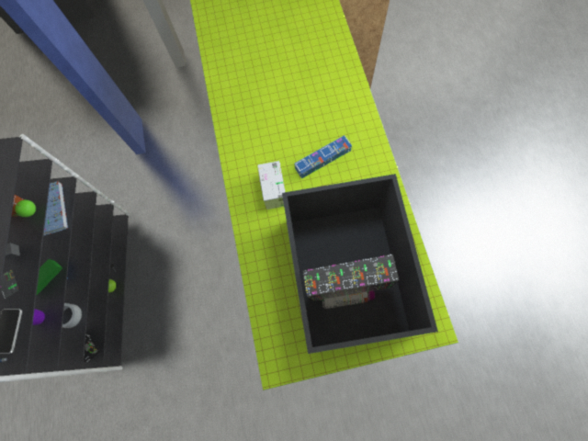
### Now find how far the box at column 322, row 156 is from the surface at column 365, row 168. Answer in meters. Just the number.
0.14

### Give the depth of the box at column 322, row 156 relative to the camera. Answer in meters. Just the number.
1.24

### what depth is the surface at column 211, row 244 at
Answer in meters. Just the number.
2.05

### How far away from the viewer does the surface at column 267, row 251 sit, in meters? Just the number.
1.19

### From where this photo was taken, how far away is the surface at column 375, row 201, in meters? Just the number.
1.15

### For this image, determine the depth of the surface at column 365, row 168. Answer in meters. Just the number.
1.26

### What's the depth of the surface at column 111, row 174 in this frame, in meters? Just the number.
2.21

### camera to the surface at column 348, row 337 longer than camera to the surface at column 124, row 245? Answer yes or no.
no

